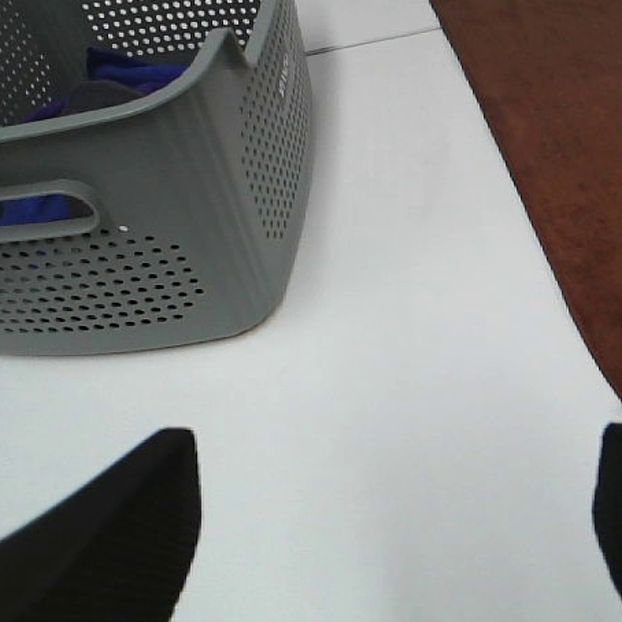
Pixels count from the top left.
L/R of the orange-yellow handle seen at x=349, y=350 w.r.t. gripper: No orange-yellow handle in view.
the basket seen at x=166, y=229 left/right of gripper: left
